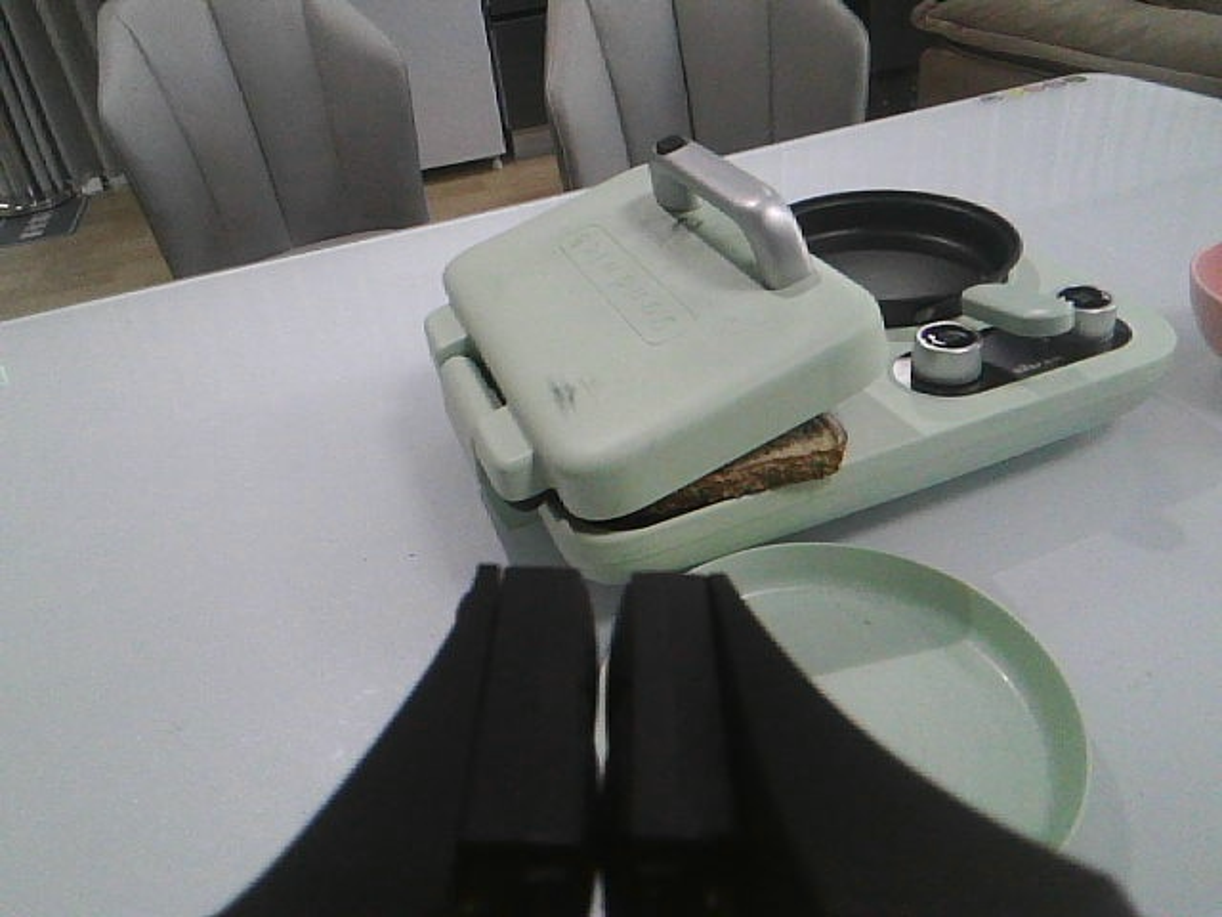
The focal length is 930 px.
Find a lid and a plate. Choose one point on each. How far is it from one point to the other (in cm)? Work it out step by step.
Lid: pixel (617, 348), depth ≈ 44.0 cm
Plate: pixel (930, 667), depth ≈ 39.3 cm
Difference across the image ≈ 18.9 cm
Depth difference = 44.0 - 39.3 = 4.7 cm
Distance = √(difference across the image² + depth difference²) = √(18.9² + 4.7²) = 19.5 cm
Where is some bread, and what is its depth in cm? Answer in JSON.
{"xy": [808, 453], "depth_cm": 41.4}
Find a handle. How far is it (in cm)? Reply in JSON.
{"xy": [684, 170], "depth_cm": 47.8}
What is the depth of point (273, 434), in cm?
61.4
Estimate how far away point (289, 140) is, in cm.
165.2
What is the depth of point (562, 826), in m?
0.074
